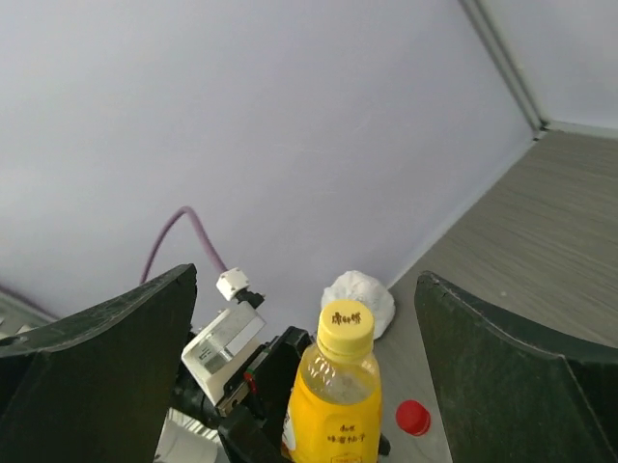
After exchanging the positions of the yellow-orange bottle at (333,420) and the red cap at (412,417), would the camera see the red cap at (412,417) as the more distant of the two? No.
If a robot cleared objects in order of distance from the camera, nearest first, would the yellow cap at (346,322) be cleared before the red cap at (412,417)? Yes.
